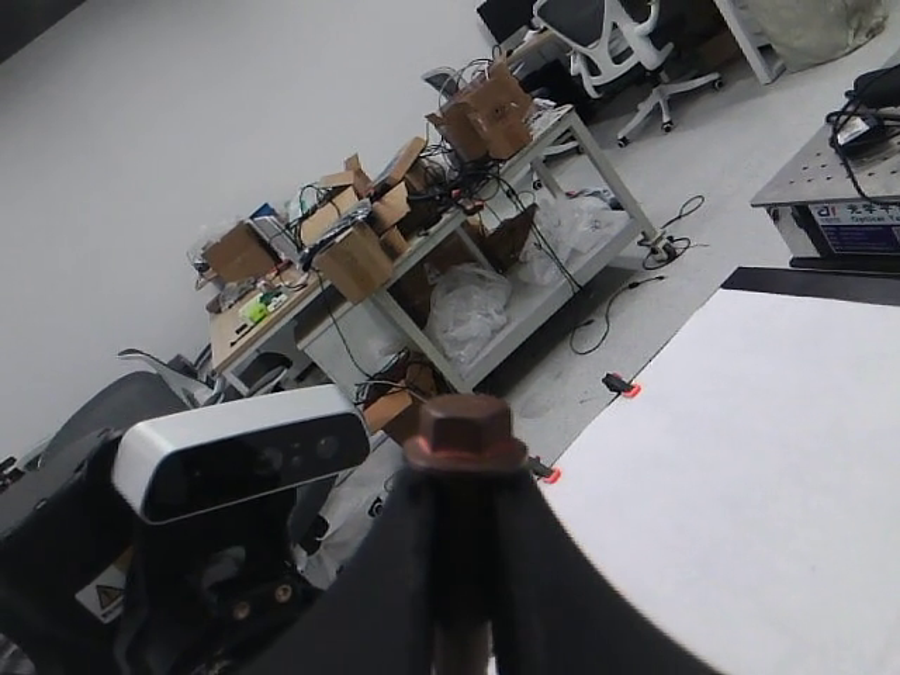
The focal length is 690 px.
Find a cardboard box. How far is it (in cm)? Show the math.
Position in the image: (355, 263)
Edges: (336, 239), (376, 288)
Size in pixels = sqrt((376 - 336)^2 + (288 - 239)^2) = 63 px
True size: about 22.2 cm
Distance = focal length * true size / size in pixels = 690 * 22.2 / 63 = 243.1 cm
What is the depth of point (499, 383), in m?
2.869
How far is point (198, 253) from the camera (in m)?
4.371
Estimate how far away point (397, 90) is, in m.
4.837
